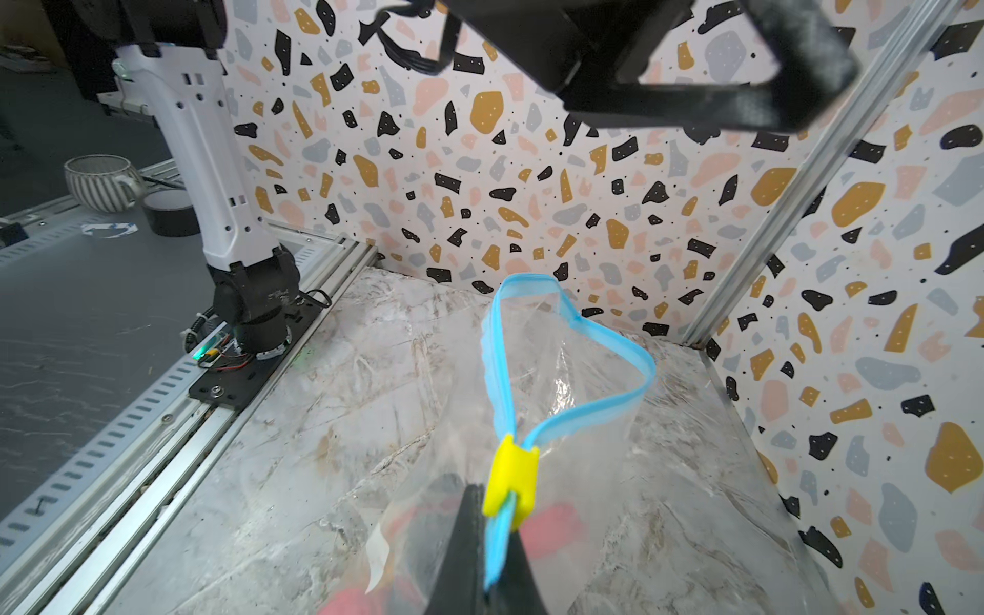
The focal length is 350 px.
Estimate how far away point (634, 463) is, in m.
0.485
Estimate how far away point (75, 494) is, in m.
0.331
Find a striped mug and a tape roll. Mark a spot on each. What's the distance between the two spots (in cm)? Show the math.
Striped mug: pixel (101, 181), depth ~ 61.0 cm
Tape roll: pixel (170, 213), depth ~ 61.9 cm
Difference in the image plane ~ 12.5 cm
Depth difference = 61.9 - 61.0 = 0.9 cm
Total distance = sqrt(difference in the image plane**2 + depth difference**2) = sqrt(12.5**2 + 0.9**2) = 12.5 cm
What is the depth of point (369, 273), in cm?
67.9
